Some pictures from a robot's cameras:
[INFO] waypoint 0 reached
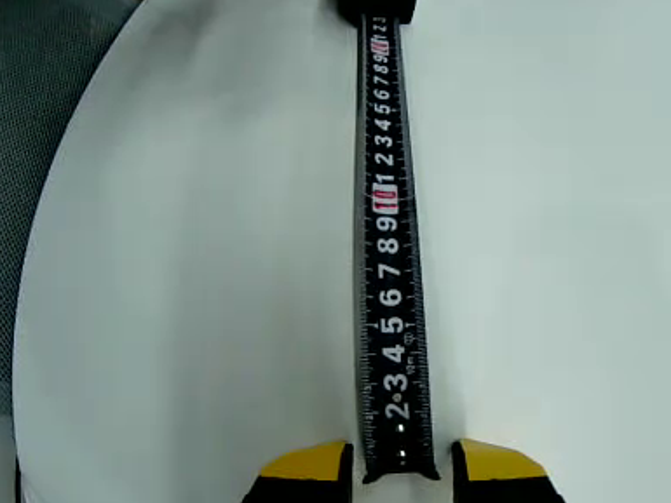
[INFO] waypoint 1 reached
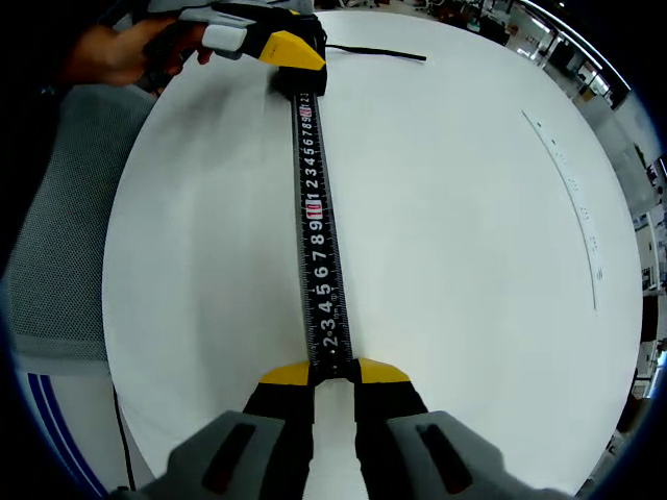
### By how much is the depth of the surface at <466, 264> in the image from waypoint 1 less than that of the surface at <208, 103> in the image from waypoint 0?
67 mm

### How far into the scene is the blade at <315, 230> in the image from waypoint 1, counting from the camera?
~132 mm

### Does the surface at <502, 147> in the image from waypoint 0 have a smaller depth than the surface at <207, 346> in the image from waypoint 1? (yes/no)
No

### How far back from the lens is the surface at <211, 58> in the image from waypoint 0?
~223 mm

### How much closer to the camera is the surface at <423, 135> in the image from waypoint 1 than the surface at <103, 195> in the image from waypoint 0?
36 mm

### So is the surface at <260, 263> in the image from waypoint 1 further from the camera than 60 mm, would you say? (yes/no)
Yes

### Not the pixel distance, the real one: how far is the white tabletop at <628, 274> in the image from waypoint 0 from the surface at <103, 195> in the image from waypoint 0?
~288 mm

